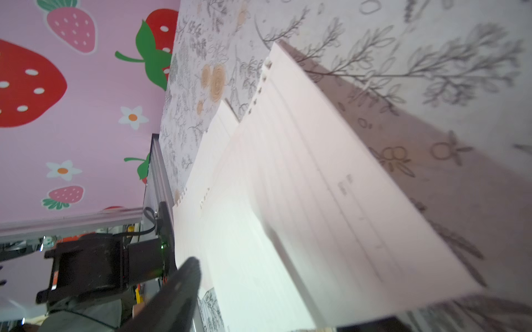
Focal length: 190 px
Work out how far left or right the white notebook @ (x=322, y=250) is from the claw. -> 3.2 centimetres right or so.
remaining fingertip advance to the white notebook @ (x=322, y=250)? -> Close to 0.8 centimetres.
